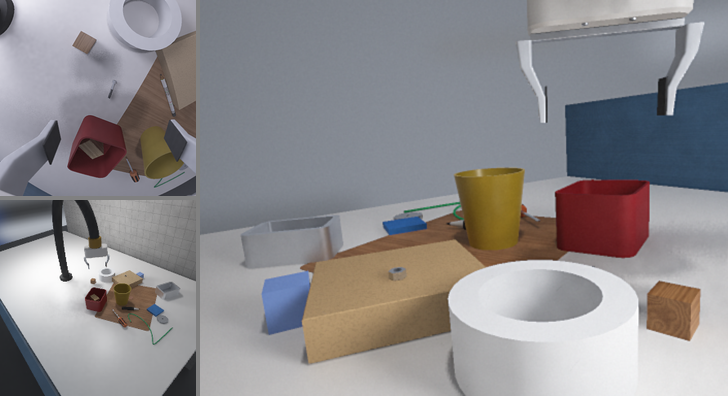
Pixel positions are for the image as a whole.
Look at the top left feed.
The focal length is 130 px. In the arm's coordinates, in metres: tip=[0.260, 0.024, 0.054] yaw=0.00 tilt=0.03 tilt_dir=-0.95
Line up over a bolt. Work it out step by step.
Bolt: at (112, 87)
Where the gripper would land: (106, 79)
Gap right in the image ≈ 0.012 m
Gap up in the image ≈ -0.012 m
Image right, in the arm's axes = (cos(yaw), sin(yaw)) = (cos(0.00), sin(0.00)) = (1.000, 0.000)
Image up, in the arm's axes = (-sin(yaw), cos(yaw)) = (0.000, 1.000)
Move = gap right * image right + gap up * image up = 0.012 * (1.000, 0.000) + (-0.012) * (0.000, 1.000) = (0.012, -0.012) m
New position = tip + move = (0.260, 0.024) + (0.012, -0.012) = (0.272, 0.012) m
Length of the move = sqrt(0.012^2 + (-0.012)^2) = 0.017 m
Lined up already (within 0.02 m)? 0.017 < 0.02, so yes
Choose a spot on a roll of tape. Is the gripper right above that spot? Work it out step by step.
Roll of tape: at (164, 29)
Where the gripper would land: (106, 79)
Gap right in the image ≈ 0.091 m
Gap up in the image ≈ 0.098 m
Image right, in the arm's axes = (cos(yaw), sin(yaw)) = (cos(0.00), sin(0.00)) = (1.000, 0.000)
Image up, in the arm's axes = (-sin(yaw), cos(yaw)) = (0.000, 1.000)
Move = gap right * image right + gap up * image up = 0.091 * (1.000, 0.000) + 0.098 * (0.000, 1.000) = (0.091, 0.098) m
New position = tip + move = (0.260, 0.024) + (0.091, 0.098) = (0.351, 0.122) m
Length of the move = sqrt(0.091^2 + 0.098^2) = 0.134 m
Lined up (within 0.02 m)? 0.134 >= 0.02, so no
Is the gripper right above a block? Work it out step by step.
Block: at (84, 42)
Where the gripper would land: (106, 79)
Gap right in the image ≈ -0.034 m
Gap up in the image ≈ 0.070 m
Image right, in the arm's axes = (cos(yaw), sin(yaw)) = (cos(0.00), sin(0.00)) = (1.000, 0.000)
Image up, in the arm's axes = (-sin(yaw), cos(yaw)) = (0.000, 1.000)
Move = gap right * image right + gap up * image up = -0.034 * (1.000, 0.000) + 0.070 * (0.000, 1.000) = (-0.034, 0.070) m
New position = tip + move = (0.260, 0.024) + (-0.034, 0.070) = (0.226, 0.094) m
Length of the move = sqrt((-0.034)^2 + 0.070^2) = 0.078 m
Lined up (within 0.02 m)? 0.078 >= 0.02, so no
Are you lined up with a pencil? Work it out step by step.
Pencil: at (168, 95)
Where the gripper would land: (106, 79)
Gap right in the image ≈ 0.128 m
Gap up in the image ≈ -0.026 m
Image right, in the arm's axes = (cos(yaw), sin(yaw)) = (cos(0.00), sin(0.00)) = (1.000, 0.000)
Image up, in the arm's axes = (-sin(yaw), cos(yaw)) = (0.000, 1.000)
Move = gap right * image right + gap up * image up = 0.128 * (1.000, 0.000) + (-0.026) * (0.000, 1.000) = (0.128, -0.026) m
New position = tip + move = (0.260, 0.024) + (0.128, -0.026) = (0.388, -0.002) m
Length of the move = sqrt(0.128^2 + (-0.026)^2) = 0.131 m
Lined up (within 0.02 m)? 0.131 >= 0.02, so no
